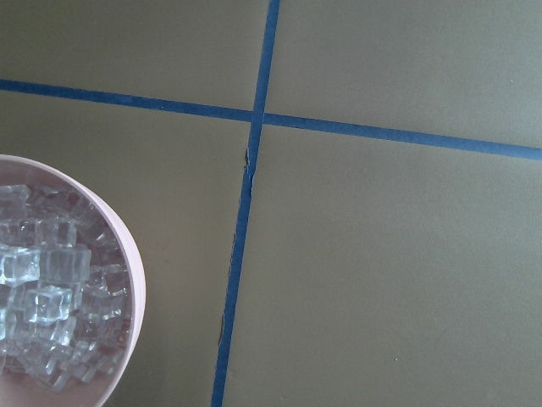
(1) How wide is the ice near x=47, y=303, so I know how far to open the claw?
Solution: 3 cm
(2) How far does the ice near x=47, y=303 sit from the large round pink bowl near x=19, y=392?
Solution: 9 cm
